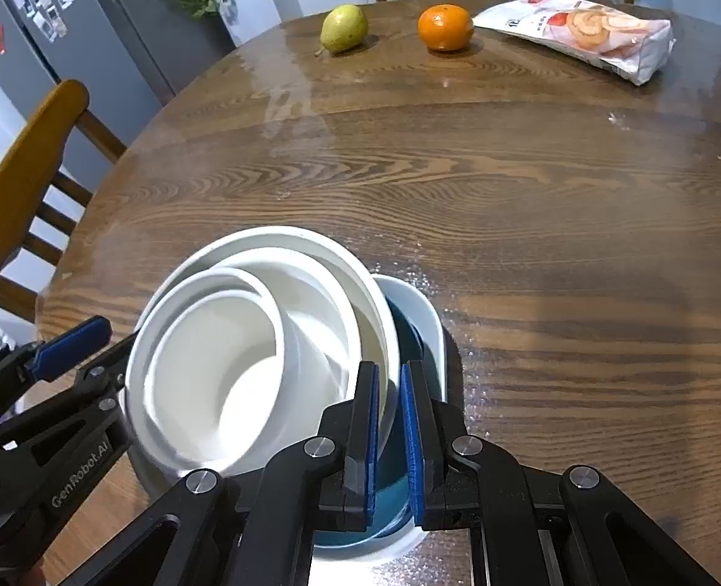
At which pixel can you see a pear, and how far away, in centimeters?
[345, 28], 36.8 centimeters

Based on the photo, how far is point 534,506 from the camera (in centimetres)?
6.4

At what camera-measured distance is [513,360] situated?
188 millimetres

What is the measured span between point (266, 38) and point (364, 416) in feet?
2.098

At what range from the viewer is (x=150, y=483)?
13.0cm

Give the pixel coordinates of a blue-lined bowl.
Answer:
(392,480)

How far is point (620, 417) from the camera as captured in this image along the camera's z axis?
0.156 metres

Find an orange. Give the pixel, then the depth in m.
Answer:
(445, 28), 0.317 m

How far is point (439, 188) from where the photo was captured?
257 millimetres

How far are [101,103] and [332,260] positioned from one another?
4.446 feet

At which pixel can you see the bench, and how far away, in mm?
[574, 222], 216 mm

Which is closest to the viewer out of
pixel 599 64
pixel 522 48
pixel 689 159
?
pixel 689 159

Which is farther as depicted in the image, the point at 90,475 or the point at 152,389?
the point at 152,389

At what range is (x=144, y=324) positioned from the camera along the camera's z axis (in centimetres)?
15.0

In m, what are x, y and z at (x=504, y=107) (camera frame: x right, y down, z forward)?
(0.123, -0.159, 0.285)

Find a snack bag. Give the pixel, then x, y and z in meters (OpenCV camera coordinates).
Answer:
[586,36], at (0.214, -0.245, 0.256)

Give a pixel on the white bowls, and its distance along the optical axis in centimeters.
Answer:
[264,346], 17.7 centimeters

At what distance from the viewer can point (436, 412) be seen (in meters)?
0.096

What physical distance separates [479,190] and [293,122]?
205 mm

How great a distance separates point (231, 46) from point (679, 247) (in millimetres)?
1598

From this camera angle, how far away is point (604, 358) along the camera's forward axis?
0.173 metres

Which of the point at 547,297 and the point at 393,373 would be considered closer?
the point at 393,373

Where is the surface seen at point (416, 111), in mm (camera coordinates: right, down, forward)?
(48, -159, 307)
